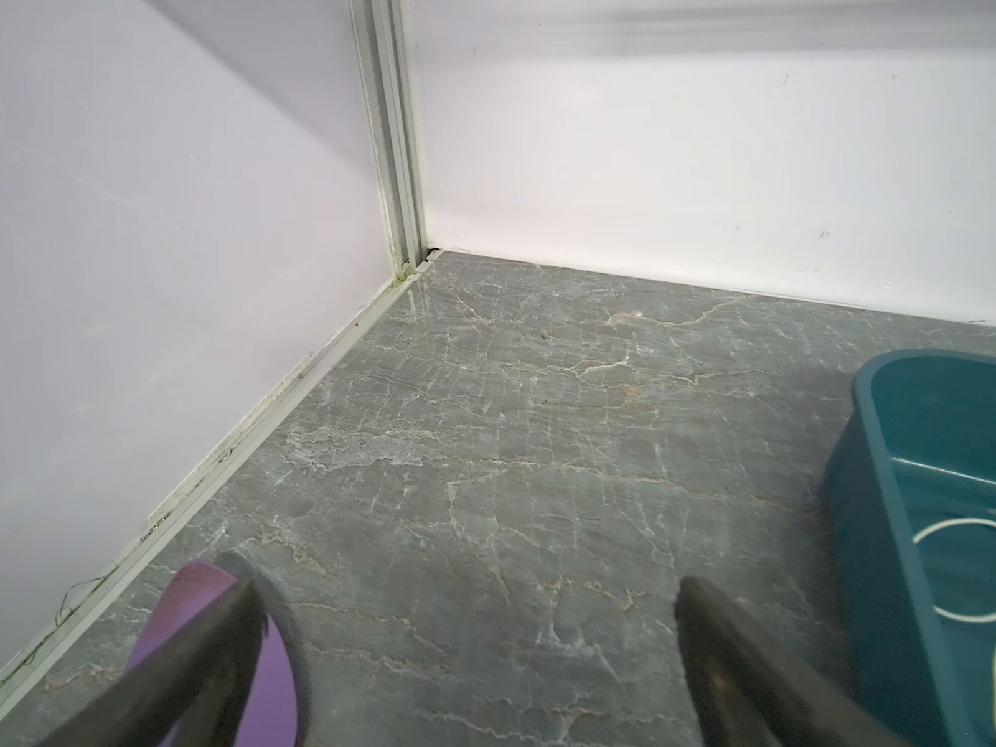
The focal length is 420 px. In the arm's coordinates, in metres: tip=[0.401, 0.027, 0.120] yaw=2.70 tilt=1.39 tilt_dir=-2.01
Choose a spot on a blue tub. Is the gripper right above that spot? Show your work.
Blue tub: at (944, 444)
Spot straight below the gripper: below the picture
Offset right in the picture ≈ 0.248 m
Offset up in the picture ≈ 0.101 m
Picture right, in the arm's axes = (cos(yaw), sin(yaw)) = (cos(2.70), sin(2.70)) = (-0.904, 0.427)
Picture up, in the arm's axes = (-sin(yaw), cos(yaw)) = (-0.427, -0.904)
Move = offset right · picture right + offset up · picture up = 0.248 · (-0.904, 0.427) + 0.101 · (-0.427, -0.904) = (-0.267, 0.015) m
New position = tip + move = (0.401, 0.027) + (-0.267, 0.015) = (0.134, 0.042) m
Distance to move = √((-0.267)² + 0.015²) = 0.267 m
Lined up (within 0.02 m)? 0.267 ≥ 0.02, so no
